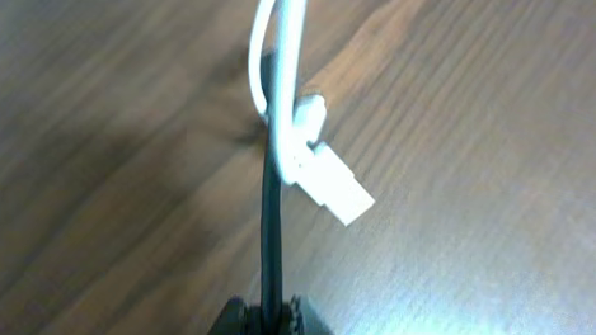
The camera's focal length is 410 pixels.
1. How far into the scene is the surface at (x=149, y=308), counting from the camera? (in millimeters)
approx. 137 millimeters
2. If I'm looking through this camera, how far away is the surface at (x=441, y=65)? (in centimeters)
approx. 16 centimeters
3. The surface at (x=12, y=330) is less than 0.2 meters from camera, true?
yes
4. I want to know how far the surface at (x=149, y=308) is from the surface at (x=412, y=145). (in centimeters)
approx. 11 centimeters
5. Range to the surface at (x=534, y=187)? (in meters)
approx. 0.16 meters
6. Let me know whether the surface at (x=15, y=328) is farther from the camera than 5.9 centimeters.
yes
